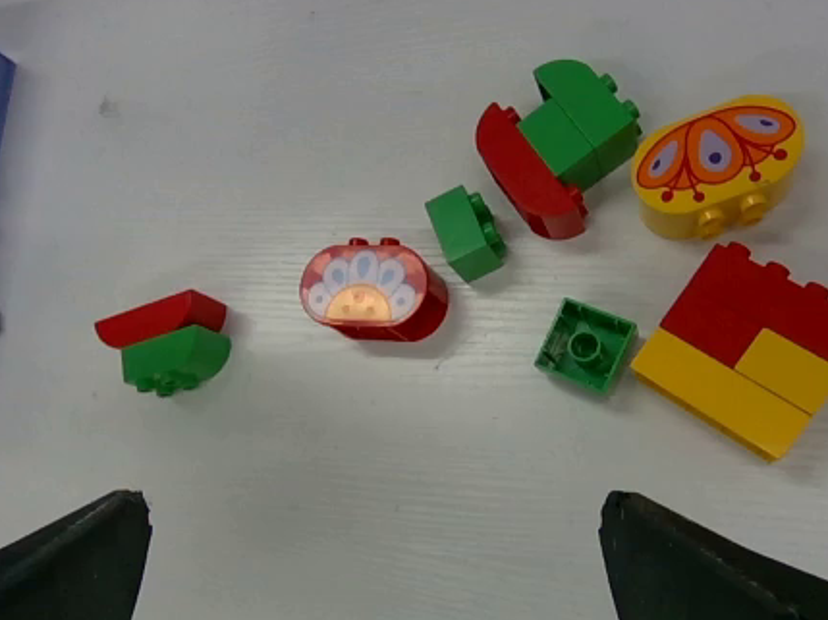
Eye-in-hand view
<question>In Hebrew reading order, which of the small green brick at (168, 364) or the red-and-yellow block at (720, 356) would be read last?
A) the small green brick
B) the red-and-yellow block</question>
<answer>A</answer>
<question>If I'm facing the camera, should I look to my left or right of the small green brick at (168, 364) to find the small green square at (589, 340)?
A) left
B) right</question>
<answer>A</answer>
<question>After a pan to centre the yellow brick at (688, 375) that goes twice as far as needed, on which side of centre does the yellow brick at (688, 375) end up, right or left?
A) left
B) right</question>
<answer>A</answer>
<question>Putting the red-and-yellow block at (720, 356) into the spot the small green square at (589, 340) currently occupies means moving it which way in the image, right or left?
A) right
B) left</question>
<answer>B</answer>
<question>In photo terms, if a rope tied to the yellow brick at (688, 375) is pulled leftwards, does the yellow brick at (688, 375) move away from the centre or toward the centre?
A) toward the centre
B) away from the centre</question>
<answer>A</answer>
